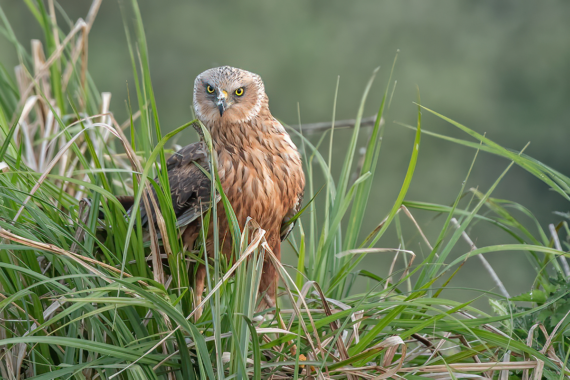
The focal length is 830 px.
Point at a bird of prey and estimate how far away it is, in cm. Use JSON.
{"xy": [240, 168], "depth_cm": 128.1}
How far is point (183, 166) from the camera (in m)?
1.309
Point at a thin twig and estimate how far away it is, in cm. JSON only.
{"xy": [337, 125], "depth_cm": 146.3}
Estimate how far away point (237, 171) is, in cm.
127.8
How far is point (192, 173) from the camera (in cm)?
127.9
